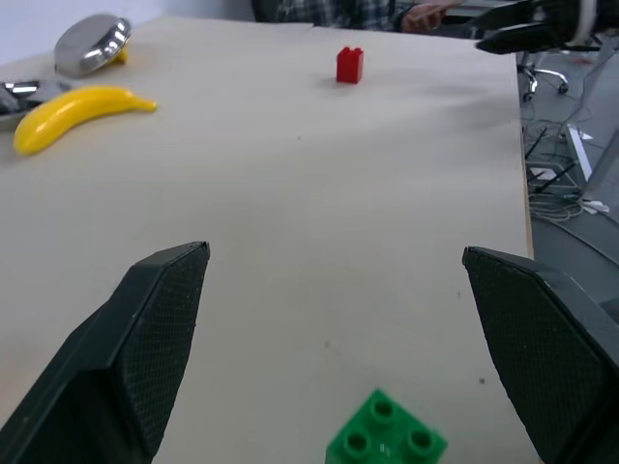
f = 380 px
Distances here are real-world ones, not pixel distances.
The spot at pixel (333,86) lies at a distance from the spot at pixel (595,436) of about 54 cm.
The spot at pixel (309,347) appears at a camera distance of 21 cm.
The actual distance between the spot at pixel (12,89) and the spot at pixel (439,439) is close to 57 cm.
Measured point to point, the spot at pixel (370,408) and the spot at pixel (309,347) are 6 cm apart.
